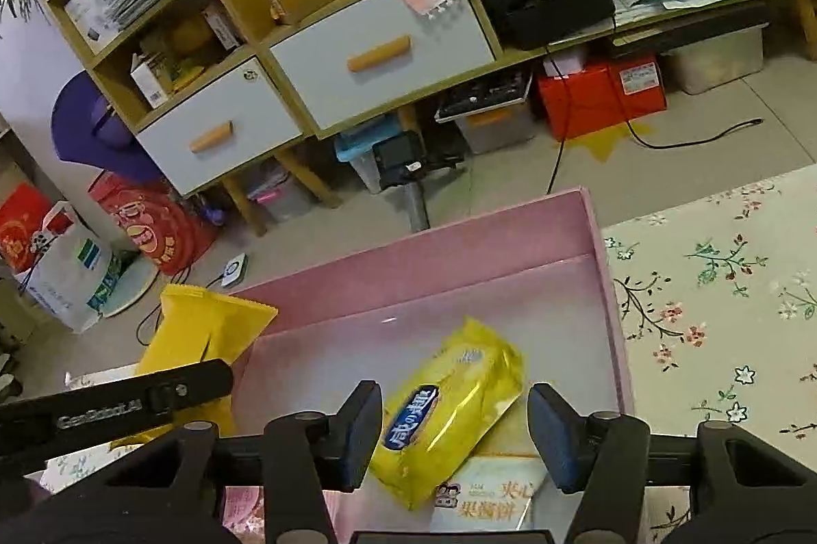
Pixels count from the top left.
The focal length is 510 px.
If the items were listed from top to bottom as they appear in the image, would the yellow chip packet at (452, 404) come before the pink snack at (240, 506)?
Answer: Yes
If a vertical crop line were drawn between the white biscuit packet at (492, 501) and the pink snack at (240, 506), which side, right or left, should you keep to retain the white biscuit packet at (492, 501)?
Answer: Right
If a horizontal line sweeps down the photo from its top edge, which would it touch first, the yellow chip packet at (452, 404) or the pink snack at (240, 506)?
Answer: The yellow chip packet
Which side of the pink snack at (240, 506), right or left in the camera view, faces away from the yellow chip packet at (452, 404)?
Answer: Left
